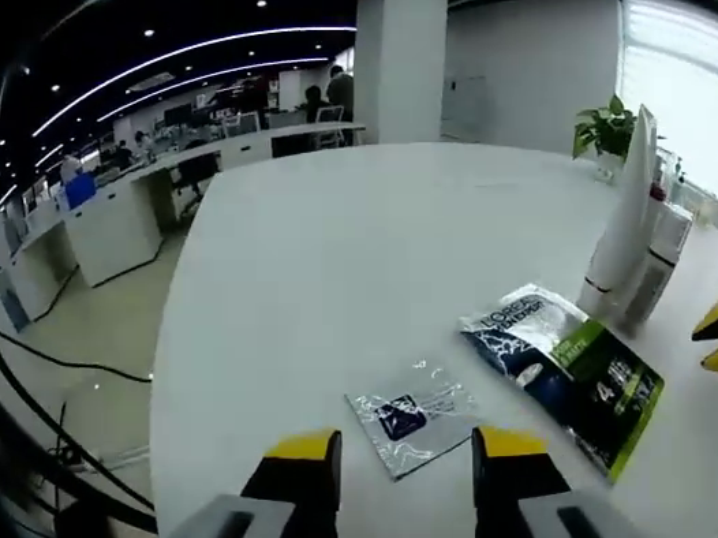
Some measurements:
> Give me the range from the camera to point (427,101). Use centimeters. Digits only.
241.2
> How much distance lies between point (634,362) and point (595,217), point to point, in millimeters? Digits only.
391
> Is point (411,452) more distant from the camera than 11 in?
no
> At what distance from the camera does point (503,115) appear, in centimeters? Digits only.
242.1
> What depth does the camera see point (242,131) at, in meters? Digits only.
2.766
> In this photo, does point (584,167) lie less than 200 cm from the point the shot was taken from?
yes
